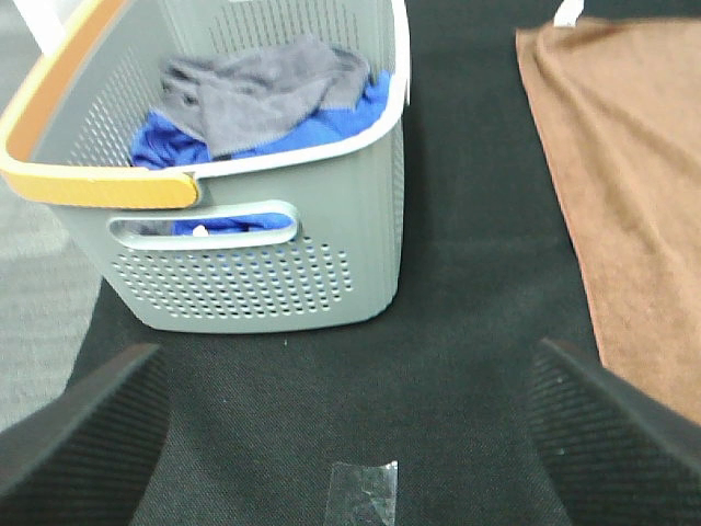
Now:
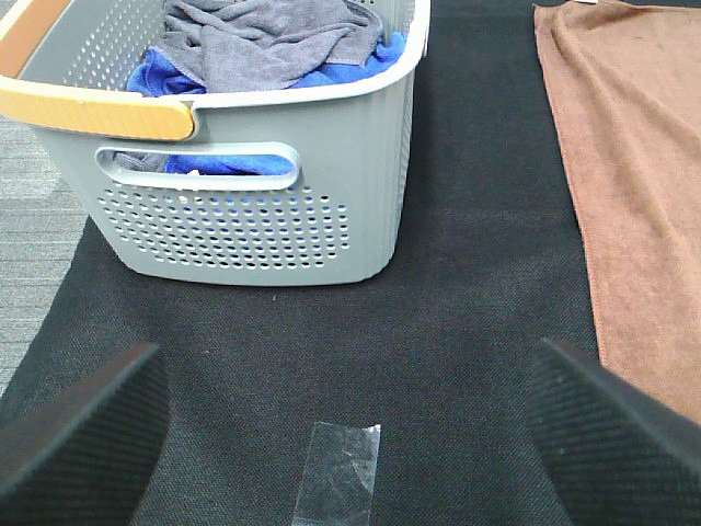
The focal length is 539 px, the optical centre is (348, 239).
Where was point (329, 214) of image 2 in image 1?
[330, 260]
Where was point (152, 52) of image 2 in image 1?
[154, 115]
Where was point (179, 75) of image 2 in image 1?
[180, 133]
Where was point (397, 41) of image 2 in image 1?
[384, 81]
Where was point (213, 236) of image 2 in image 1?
[222, 289]
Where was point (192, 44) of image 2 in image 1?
[190, 102]
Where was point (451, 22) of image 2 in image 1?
[436, 57]
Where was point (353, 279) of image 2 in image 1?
[359, 319]
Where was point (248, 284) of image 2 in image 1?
[259, 331]
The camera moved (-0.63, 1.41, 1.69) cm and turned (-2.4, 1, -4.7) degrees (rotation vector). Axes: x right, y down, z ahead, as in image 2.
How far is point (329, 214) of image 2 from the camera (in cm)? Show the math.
Match in image 1: (330, 260)
Lens distortion: small
Corrected for the turn = (330, 260) rotated by (2.4, -1, 4.7) degrees = (320, 236)
Shift in y = 236 - 214 = 22 px
Pixels from centre = 236 - 239 = -3 px
Depth = (focal length * move down - pixels from centre * move ahead) / shift = (539 * 1.41 - (-3) * 1.69) / 22 = (759.99 - (-5.07)) / 22 = 765.06 / 22 = 34.8 cm
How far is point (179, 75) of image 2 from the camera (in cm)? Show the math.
Match in image 1: (180, 133)
Lens distortion: small
Corrected for the turn = (180, 133) rotated by (2.4, -1, 4.7) degrees = (178, 95)
Shift in y = 95 - 75 = 20 px
Pixels from centre = 95 - 239 = -144 px
Depth = (focal length * move down - pixels from centre * move ahead) / shift = (539 * 1.41 - (-144) * 1.69) / 20 = (759.99 - (-243.36)) / 20 = 1003.35 / 20 = 50.2 cm
